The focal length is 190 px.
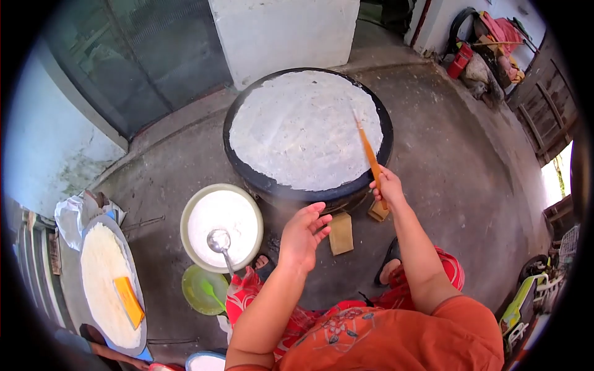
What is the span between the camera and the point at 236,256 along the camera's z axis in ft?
2.047

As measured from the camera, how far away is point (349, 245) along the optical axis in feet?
2.222

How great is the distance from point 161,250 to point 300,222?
85.2 cm

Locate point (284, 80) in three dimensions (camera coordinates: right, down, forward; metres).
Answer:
(-0.048, -0.396, 0.722)

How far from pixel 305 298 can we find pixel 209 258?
1.332 feet

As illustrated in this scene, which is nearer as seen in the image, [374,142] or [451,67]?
[374,142]

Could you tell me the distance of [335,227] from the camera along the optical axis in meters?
0.675

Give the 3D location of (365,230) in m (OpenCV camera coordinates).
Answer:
(0.306, 0.243, 0.780)

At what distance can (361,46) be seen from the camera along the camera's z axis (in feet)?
4.024

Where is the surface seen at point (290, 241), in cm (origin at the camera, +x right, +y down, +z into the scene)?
(-0.8, 10.1, 27.7)

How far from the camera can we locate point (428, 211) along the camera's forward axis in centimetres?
81.6

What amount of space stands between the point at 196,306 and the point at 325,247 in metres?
0.607

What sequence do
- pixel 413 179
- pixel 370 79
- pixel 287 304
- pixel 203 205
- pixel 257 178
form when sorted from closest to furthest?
1. pixel 287 304
2. pixel 257 178
3. pixel 203 205
4. pixel 413 179
5. pixel 370 79

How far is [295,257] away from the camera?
0.266m

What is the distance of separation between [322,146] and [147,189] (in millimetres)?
982

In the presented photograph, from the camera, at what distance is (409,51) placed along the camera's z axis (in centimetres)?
133.2

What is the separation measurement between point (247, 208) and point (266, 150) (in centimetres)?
24.6

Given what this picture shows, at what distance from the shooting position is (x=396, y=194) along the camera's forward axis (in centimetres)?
40.4

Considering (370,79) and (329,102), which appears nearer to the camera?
(329,102)

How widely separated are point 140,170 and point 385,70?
1.890m

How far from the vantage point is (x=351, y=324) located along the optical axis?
0.259 meters

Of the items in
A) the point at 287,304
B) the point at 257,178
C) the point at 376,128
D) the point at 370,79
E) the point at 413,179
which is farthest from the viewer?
the point at 370,79

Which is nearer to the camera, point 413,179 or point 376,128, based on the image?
point 376,128
